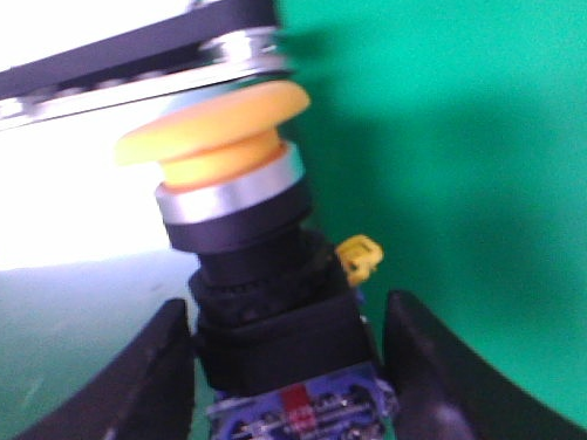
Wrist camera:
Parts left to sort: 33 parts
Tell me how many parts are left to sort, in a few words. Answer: 33 parts
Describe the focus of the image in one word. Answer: Blurry
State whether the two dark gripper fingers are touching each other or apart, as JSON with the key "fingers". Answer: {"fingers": "apart"}
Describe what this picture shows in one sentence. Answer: A black object with a rounded orange cap and a silver ring sits near two dark gripper fingers, with a green and whitish background behind it.
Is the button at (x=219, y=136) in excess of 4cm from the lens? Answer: Yes.
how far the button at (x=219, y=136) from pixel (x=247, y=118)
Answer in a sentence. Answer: The button at (x=219, y=136) and pixel (x=247, y=118) are 0.6cm apart.
